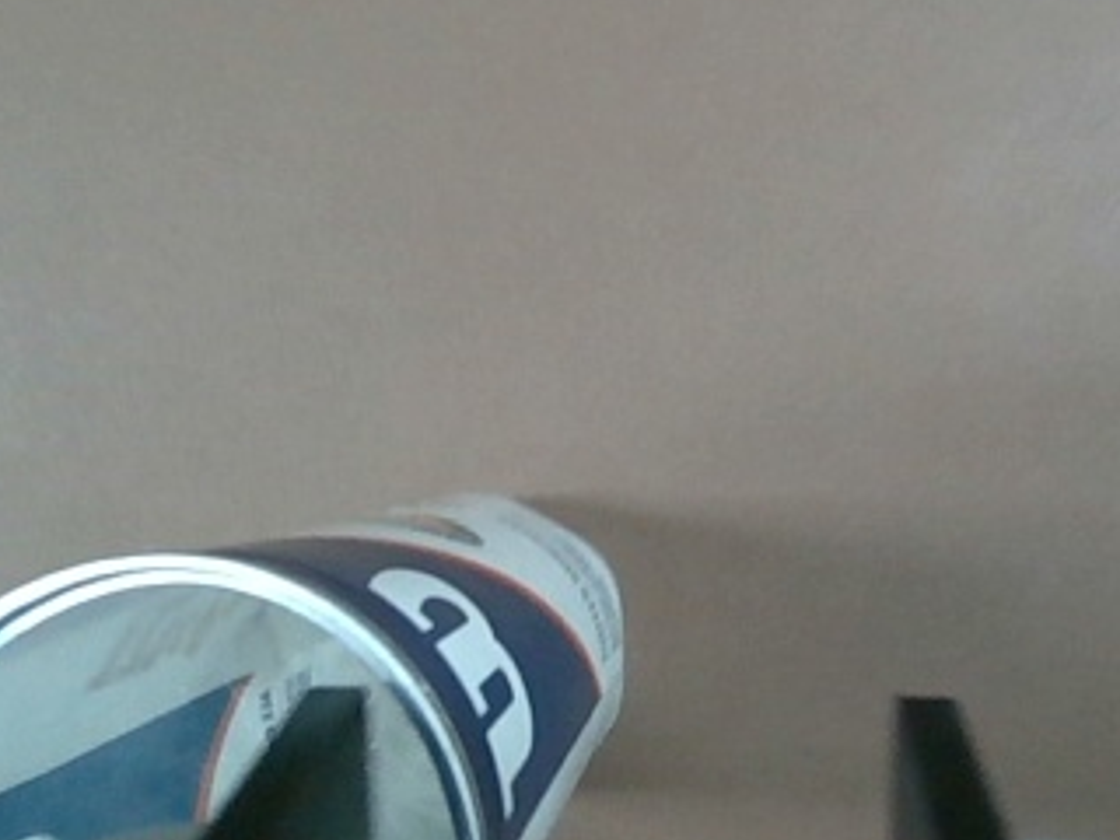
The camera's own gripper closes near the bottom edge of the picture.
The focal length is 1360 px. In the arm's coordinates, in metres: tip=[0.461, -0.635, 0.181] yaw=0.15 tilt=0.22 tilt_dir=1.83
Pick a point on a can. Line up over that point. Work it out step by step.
Can: at (85, 719)
Spot straight below the gripper: (698, 632)
Offset right in the image ~ -0.070 m
Offset up in the image ~ 0.011 m (measured parallel to the ground, though from here the point appears below the landing spot)
Image right, in the arm's axes = (cos(yaw), sin(yaw)) = (cos(0.15), sin(0.15)) = (0.989, 0.149)
Image up, in the arm's axes = (-sin(yaw), cos(yaw)) = (-0.149, 0.989)
Move = offset right * image right + offset up * image up = -0.070 * (0.989, 0.149) + 0.011 * (-0.149, 0.989) = (-0.071, 0.000) m
Goal = tip + move = (0.461, -0.635) + (-0.071, 0.000) = (0.390, -0.635) m
Length of the move = sqrt((-0.071)**2 + 0.000**2) = 0.071 m
Lined up to begin with (within 0.02 m)? 0.071 >= 0.02, so no
